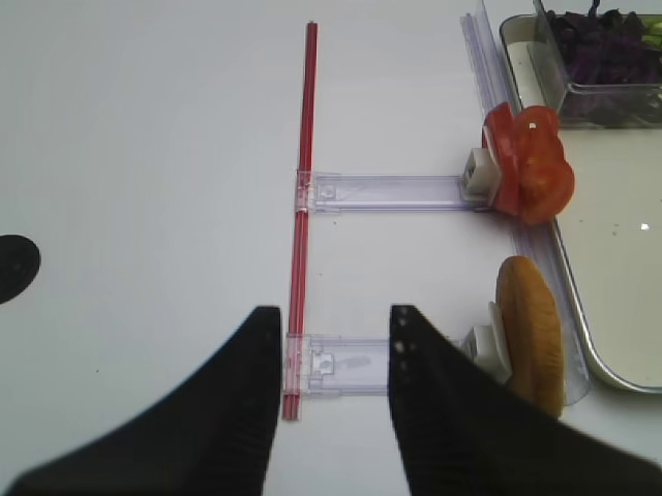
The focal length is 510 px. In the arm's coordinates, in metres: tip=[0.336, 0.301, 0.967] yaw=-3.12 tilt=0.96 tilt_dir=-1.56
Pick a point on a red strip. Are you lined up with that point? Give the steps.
Red strip: at (300, 252)
Where the gripper would land if lowered vertically: (331, 474)
Gap right in the picture ≈ -0.022 m
Gap up in the picture ≈ 0.150 m
Picture right, in the arm's axes = (cos(yaw), sin(yaw)) = (cos(-3.12), sin(-3.12)) = (-1.000, -0.022)
Picture up, in the arm's axes = (-sin(yaw), cos(yaw)) = (0.022, -1.000)
Move = gap right × picture right + gap up × picture up = -0.022 × (-1.000, -0.022) + 0.150 × (0.022, -1.000) = (0.025, -0.150) m
Goal = tip + move = (0.336, 0.301) + (0.025, -0.150) = (0.361, 0.151) m
Length of the move = √(0.025² + (-0.150)²) = 0.152 m
Lined up (within 0.02 m)? 0.152 ≥ 0.02, so no
